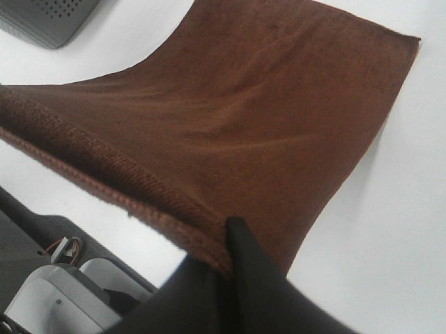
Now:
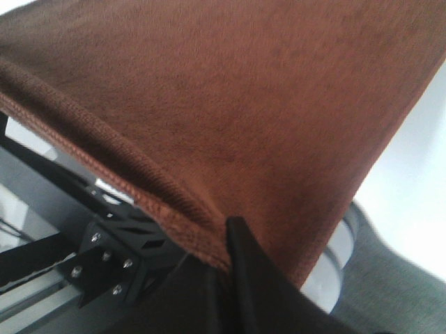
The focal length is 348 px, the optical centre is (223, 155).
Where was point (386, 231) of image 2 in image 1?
out of view
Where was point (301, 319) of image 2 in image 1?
on the gripper
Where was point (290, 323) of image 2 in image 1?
on the gripper
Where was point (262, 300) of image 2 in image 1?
on the gripper
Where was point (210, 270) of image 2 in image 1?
on the gripper
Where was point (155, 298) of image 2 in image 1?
on the gripper
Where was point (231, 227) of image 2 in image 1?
on the gripper
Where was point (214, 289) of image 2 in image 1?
on the gripper
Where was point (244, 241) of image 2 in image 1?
on the gripper
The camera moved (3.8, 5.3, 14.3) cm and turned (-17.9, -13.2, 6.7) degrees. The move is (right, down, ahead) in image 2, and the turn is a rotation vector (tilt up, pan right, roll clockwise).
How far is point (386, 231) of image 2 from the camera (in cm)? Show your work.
Same point in image 1: out of view, so can't triangulate
Estimated depth: about 30.1 cm
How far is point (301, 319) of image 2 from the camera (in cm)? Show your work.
Same point in image 1: it moves with the camera, so can't triangulate
Estimated depth: about 6.5 cm
